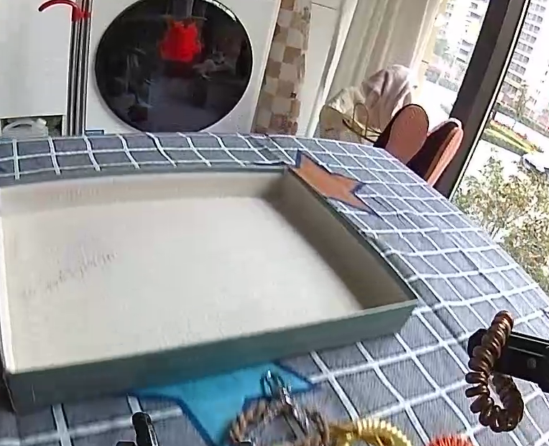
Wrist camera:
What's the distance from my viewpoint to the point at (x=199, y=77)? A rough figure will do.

~1.4 meters

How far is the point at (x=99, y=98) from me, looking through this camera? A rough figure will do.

~1.3 meters

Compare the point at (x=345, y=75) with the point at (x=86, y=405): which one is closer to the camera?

the point at (x=86, y=405)

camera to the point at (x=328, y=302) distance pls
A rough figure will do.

~0.3 meters

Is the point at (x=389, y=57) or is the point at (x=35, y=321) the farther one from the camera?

the point at (x=389, y=57)

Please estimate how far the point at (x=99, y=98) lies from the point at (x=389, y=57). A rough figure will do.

~0.9 meters

